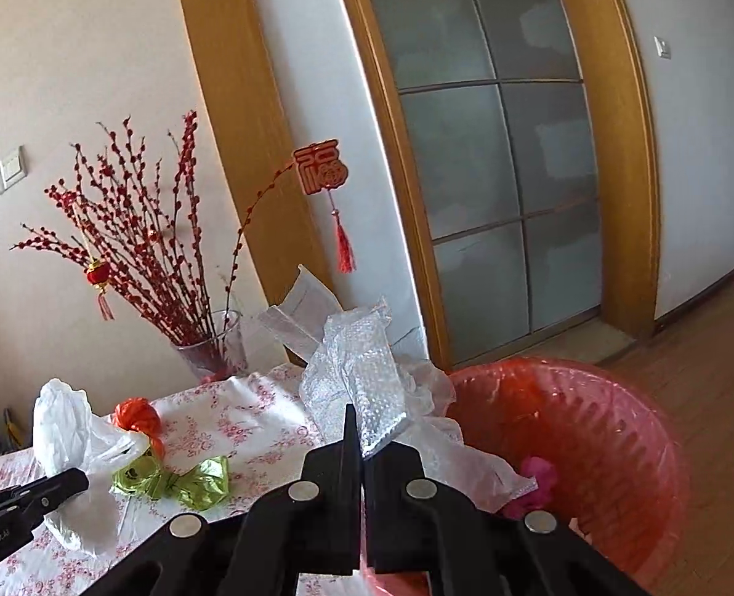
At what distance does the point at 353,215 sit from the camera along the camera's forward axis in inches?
34.26

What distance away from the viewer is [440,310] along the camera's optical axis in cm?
99.1

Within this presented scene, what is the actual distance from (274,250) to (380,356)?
0.757 m

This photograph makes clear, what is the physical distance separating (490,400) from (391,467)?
31.8 centimetres

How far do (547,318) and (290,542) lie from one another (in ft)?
5.400

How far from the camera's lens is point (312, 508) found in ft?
0.231

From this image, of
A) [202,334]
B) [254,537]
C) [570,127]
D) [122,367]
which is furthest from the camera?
[570,127]

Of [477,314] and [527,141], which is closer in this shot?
[527,141]

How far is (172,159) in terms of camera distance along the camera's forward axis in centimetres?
73.1

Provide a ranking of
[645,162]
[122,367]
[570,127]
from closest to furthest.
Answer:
[122,367] → [645,162] → [570,127]

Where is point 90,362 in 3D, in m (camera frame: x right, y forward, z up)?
(-0.750, 0.820, -0.163)

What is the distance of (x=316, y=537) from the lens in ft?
0.213

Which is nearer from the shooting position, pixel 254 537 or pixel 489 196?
pixel 254 537

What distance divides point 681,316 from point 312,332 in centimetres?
194.8

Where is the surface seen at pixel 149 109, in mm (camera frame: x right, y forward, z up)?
(-485, 677, 433)

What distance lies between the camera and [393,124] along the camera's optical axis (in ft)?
2.645

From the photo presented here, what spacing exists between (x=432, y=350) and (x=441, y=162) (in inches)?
24.19

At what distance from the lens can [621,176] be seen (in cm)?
117.2

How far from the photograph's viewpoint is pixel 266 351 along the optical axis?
933 millimetres

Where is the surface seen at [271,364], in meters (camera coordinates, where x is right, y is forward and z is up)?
(-0.245, 0.948, -0.171)

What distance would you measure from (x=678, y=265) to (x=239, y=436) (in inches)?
68.37

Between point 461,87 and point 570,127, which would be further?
point 570,127

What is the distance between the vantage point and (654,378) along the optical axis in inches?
44.09
